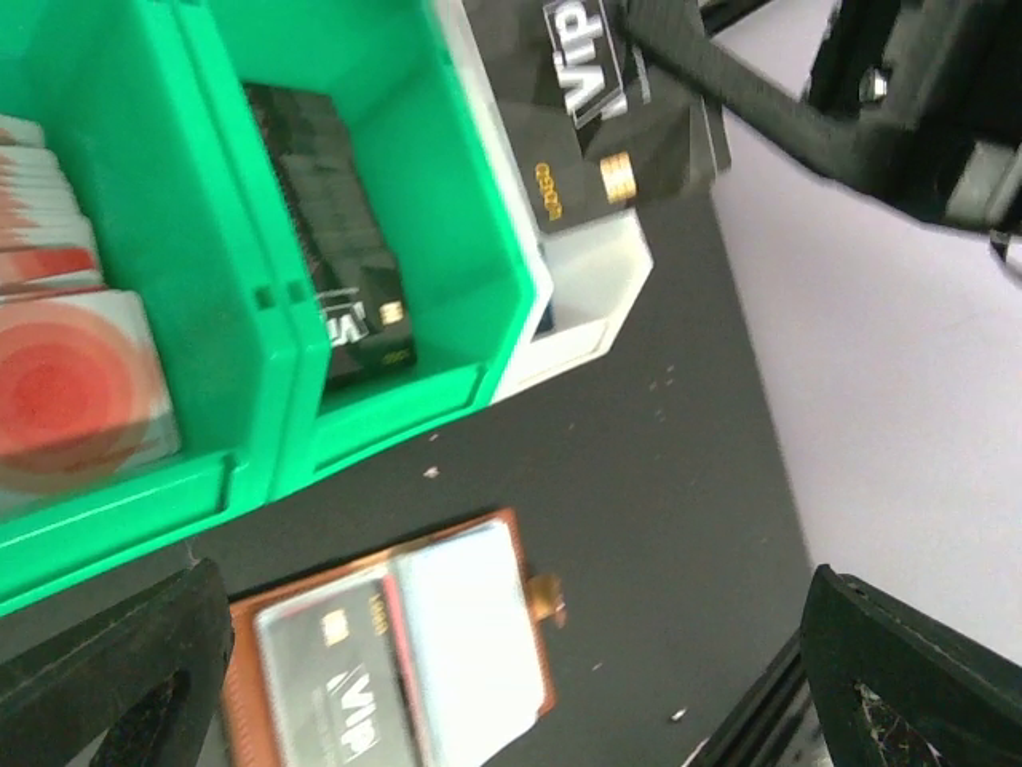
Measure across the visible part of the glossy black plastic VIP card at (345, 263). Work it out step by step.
True span ≈ 13.1 cm
Edges: (297, 91), (377, 374)
Span in pixels = √((377 - 297)² + (374 - 91)²) = 294 px
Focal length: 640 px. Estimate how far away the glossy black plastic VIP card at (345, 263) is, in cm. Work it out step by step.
Distance = focal length · true span / span in pixels = 640 · 13.1 / 294 = 28.5 cm
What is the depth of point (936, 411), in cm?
65.2
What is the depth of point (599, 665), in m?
0.369
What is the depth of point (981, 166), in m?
0.135
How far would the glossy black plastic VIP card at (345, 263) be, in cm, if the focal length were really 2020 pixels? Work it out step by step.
Distance = focal length · true span / span in pixels = 2020 · 13.1 / 294 = 90.0 cm
